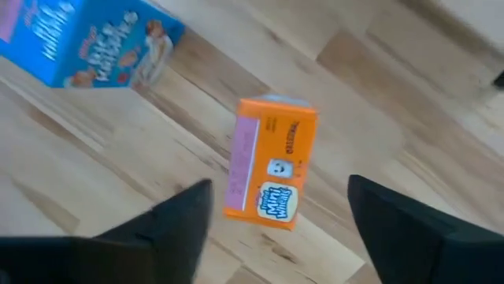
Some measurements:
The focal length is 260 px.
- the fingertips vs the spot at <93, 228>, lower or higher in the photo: higher
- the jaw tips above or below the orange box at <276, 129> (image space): below
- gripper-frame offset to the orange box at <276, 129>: left: 0.000 m, then up: 0.014 m, then forward: 0.034 m
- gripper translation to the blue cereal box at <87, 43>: left: 0.116 m, then up: 0.058 m, then forward: 0.073 m
